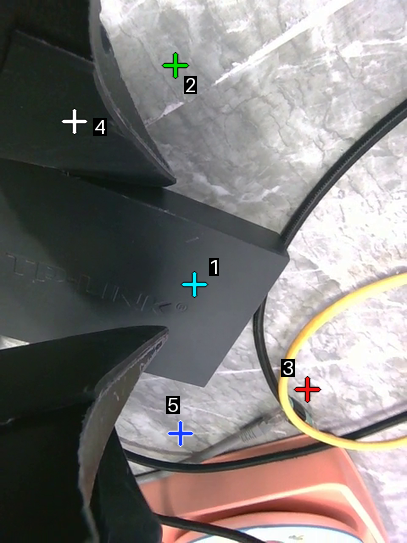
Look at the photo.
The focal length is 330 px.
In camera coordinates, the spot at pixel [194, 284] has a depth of 15.7 cm.
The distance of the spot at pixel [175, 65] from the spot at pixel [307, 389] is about 22.2 cm.
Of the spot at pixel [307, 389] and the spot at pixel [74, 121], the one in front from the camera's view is the spot at pixel [74, 121].
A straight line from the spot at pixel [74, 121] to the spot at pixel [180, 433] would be 25.5 cm long.
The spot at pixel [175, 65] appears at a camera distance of 12.9 cm.
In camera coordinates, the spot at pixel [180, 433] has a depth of 27.2 cm.
